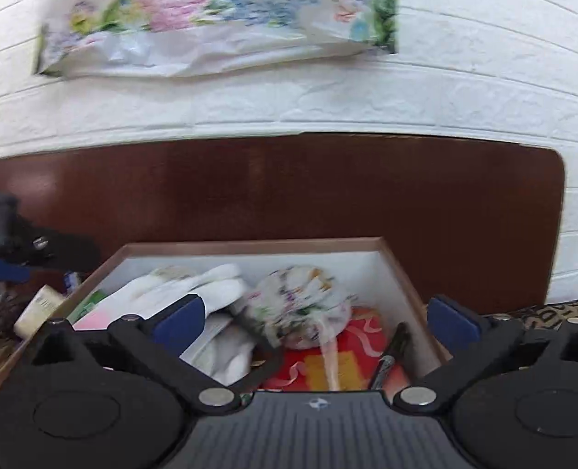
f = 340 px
Work out whether the spot at pixel x=422, y=39 or the spot at pixel x=441, y=360 is the more distant one. Tell me briefly. That would be the spot at pixel x=422, y=39.
Let me know whether the spot at pixel x=530, y=59 is farther from the camera than 20 cm. yes
Distance between the spot at pixel x=422, y=39 and the spot at pixel x=530, y=59 please
A rough figure will do. Tell me briefly. Roughly 18 cm.
What distance separates the spot at pixel x=55, y=73 from the camera? A rough figure will do. Tell me briefly. Roughly 33 cm.
